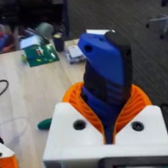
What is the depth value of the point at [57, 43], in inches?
Depth: 41.9in.

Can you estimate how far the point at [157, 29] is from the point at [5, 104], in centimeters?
Roughly 320.3cm in a straight line.

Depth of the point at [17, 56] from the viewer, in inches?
It's 42.4in away.

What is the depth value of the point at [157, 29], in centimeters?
Looks like 320.5cm.

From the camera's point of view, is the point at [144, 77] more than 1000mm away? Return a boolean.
true

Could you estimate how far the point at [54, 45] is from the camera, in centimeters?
Roughly 110.3cm from the viewpoint.

